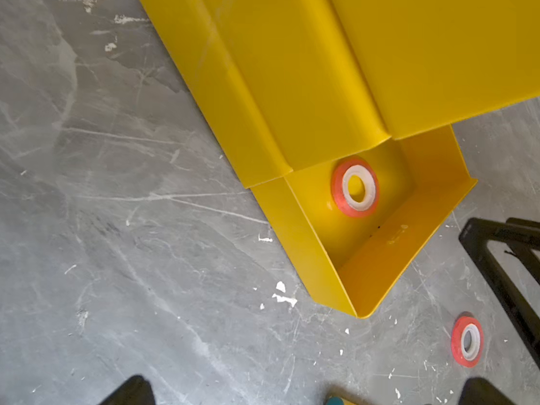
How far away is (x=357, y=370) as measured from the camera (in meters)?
0.297

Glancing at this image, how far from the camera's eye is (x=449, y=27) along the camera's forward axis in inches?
3.52

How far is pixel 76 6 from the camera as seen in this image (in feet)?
0.736

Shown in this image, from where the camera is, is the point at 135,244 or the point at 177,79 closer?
the point at 135,244

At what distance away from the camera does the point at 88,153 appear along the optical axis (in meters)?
0.219

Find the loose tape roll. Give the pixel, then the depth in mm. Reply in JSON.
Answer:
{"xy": [458, 342], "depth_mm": 359}

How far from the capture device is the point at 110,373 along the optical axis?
0.212 m

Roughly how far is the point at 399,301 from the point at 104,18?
0.340 meters

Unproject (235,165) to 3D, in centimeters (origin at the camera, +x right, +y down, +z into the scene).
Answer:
(-2.3, -2.6, 24.6)

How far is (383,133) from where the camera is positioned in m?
0.128

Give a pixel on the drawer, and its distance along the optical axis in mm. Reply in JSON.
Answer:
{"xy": [397, 188], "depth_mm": 339}

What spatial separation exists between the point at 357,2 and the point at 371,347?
0.947 feet

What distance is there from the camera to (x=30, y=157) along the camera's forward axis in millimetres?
207

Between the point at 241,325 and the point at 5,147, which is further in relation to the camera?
the point at 241,325

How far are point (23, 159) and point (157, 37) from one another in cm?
11.5

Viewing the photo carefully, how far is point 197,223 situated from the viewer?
245 mm

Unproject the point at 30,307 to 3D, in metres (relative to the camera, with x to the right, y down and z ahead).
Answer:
(-0.135, 0.057, 0.200)

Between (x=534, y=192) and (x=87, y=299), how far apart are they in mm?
609

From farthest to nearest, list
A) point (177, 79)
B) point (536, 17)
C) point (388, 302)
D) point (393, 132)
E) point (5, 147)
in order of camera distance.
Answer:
1. point (388, 302)
2. point (177, 79)
3. point (5, 147)
4. point (393, 132)
5. point (536, 17)
